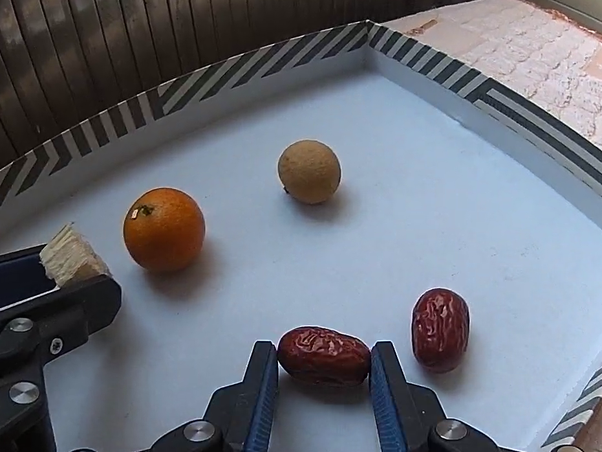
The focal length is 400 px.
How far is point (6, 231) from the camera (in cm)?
16.8
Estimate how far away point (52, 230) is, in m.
0.17
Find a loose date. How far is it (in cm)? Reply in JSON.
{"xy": [441, 329], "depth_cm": 11.9}
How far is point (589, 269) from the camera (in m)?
0.15
